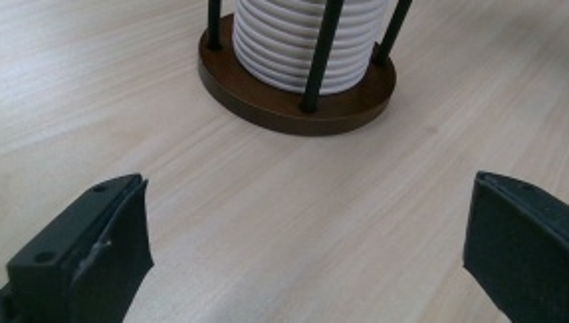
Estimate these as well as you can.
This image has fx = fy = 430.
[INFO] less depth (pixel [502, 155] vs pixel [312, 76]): Pixel [312, 76].
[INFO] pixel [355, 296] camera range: 0.153 m.
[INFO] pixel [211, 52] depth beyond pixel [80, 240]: 0.157 m.
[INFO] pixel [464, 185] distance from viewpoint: 0.206 m.
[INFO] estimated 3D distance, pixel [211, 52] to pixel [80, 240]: 0.172 m.
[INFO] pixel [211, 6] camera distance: 0.211 m.
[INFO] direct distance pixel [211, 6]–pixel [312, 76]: 0.066 m.
